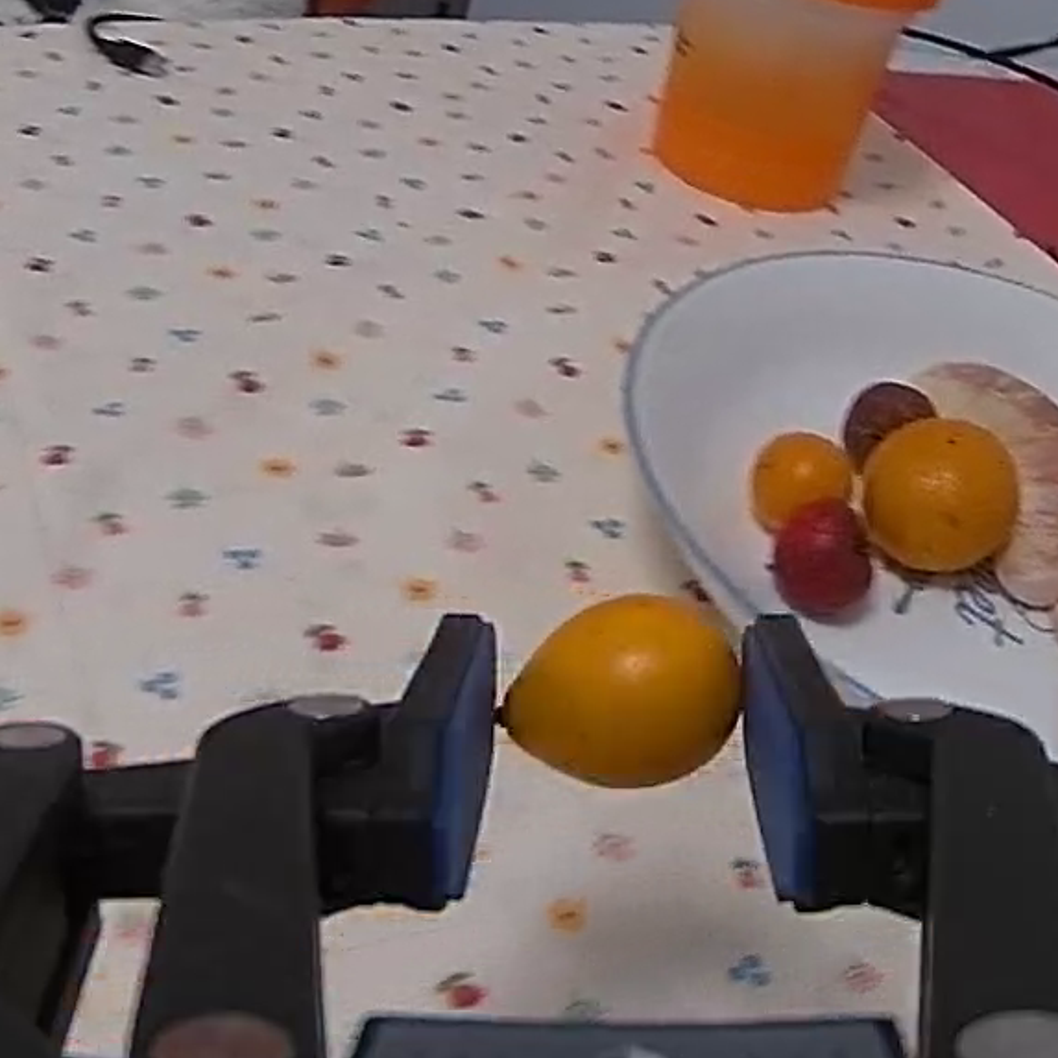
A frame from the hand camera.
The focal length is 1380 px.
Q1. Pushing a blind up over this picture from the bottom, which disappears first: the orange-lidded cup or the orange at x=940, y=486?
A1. the orange

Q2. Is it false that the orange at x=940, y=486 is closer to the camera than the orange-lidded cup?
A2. no

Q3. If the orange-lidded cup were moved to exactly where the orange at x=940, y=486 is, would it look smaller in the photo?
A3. no

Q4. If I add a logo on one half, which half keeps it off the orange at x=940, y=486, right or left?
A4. left

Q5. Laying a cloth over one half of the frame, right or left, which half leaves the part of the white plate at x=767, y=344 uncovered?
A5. left

